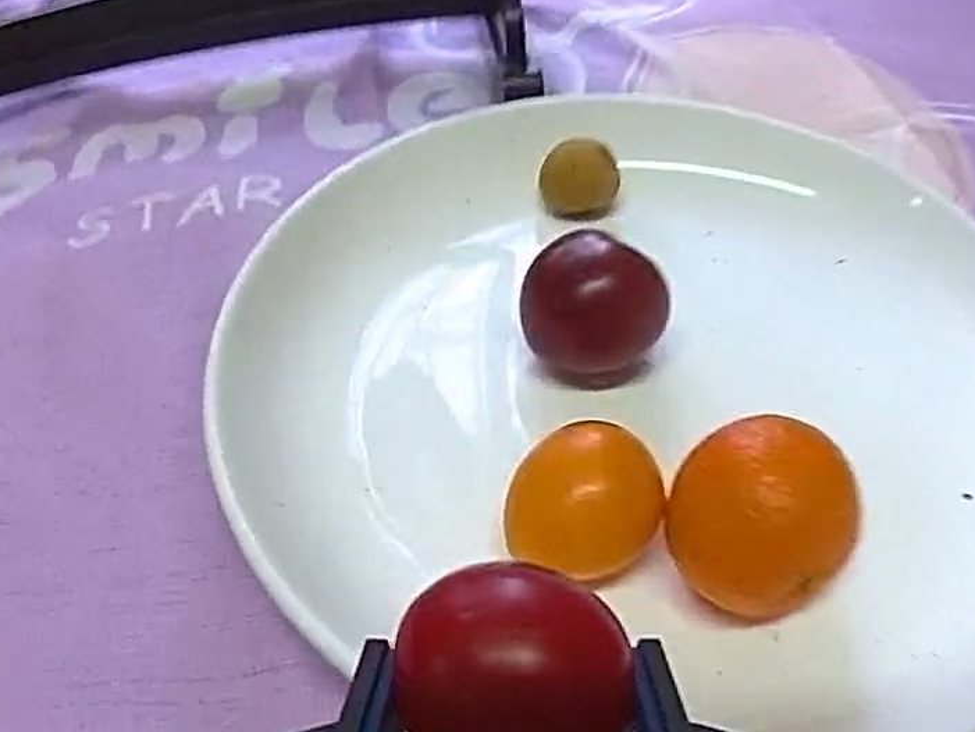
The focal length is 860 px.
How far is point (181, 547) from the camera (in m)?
0.216
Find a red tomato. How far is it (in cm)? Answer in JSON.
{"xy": [512, 672], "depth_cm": 10.4}
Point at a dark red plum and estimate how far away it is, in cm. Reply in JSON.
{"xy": [593, 311], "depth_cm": 22.4}
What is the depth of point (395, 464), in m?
0.230
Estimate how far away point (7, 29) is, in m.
0.326
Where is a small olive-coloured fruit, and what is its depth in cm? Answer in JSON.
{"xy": [579, 178], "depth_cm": 28.3}
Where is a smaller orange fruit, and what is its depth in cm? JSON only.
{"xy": [582, 503], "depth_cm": 18.8}
